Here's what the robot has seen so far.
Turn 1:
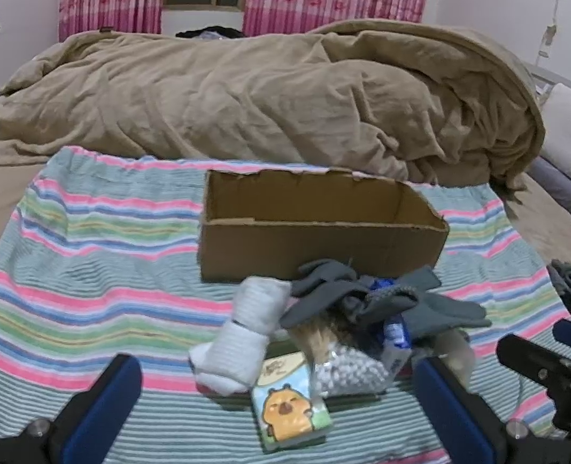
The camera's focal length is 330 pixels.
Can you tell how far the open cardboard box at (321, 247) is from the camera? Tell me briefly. That's 29.9 centimeters.
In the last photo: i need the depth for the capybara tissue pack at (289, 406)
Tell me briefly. It's 19.2 centimeters away.
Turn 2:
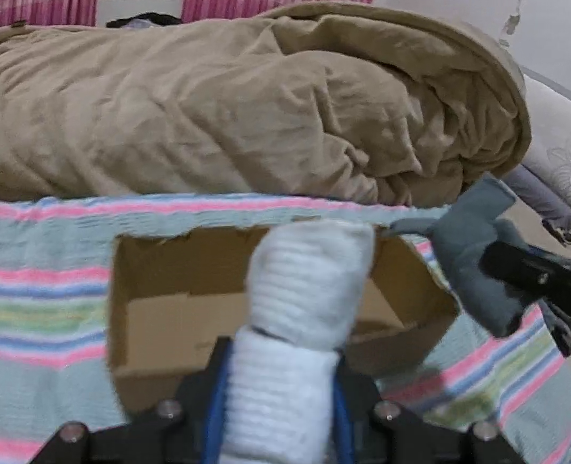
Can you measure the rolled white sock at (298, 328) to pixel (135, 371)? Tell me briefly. roughly 10.3 centimeters
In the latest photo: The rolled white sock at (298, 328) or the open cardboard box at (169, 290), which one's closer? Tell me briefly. Pretty sure it's the rolled white sock.
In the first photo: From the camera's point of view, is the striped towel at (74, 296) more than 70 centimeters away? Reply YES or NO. NO
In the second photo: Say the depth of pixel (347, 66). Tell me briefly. 43.8 centimeters or so.
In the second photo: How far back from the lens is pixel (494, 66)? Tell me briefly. I'd say 38.2 centimeters.
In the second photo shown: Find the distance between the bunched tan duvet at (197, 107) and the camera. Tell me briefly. Estimated at 37.5 centimeters.
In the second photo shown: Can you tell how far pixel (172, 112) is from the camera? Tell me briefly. The depth is 37.2 centimeters.
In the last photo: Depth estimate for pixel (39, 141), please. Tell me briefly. Maybe 32.1 centimeters.
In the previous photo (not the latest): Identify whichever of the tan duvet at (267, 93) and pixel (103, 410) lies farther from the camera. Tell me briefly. It's the tan duvet at (267, 93).
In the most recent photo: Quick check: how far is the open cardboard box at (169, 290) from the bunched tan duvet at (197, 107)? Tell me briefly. Roughly 23.2 centimeters.
